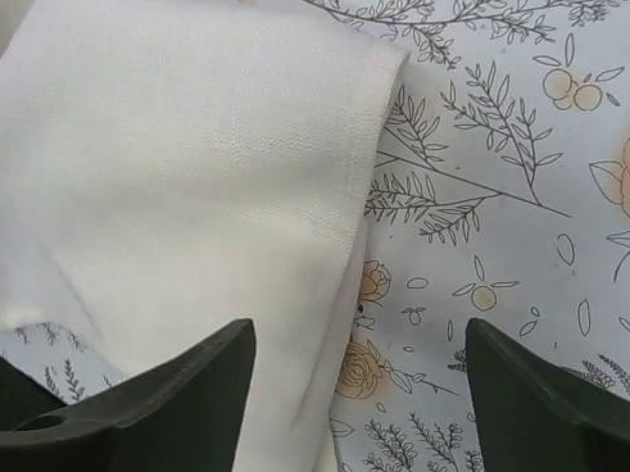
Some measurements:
Tell me whether the napkin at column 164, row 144 is left or right of the end effector.
left
How far into the scene is the napkin, counting from the camera in millimetres? Leave out the unit.
168
